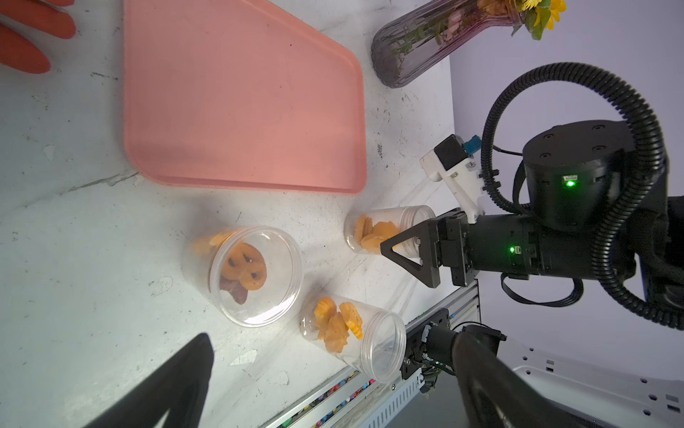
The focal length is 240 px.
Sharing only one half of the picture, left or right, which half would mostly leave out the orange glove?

right

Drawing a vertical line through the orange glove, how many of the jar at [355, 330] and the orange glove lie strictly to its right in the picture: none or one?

one

